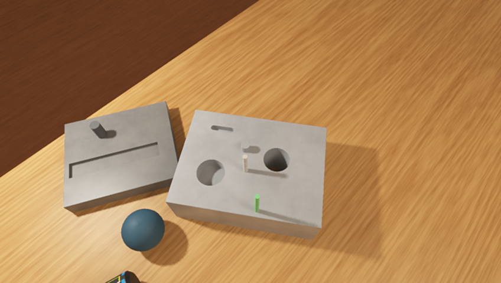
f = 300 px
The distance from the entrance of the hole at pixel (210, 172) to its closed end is 0.020m.
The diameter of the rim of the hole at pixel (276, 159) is 0.038m.
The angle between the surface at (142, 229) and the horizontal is 22 degrees.
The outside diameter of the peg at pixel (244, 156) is 0.006m.
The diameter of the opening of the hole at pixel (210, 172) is 0.040m.
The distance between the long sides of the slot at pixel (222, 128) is 0.008m.
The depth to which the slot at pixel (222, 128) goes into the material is 0.010m.
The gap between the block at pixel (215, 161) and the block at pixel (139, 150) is 0.005m.
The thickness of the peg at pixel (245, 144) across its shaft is 0.012m.
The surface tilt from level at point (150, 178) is 0 degrees.
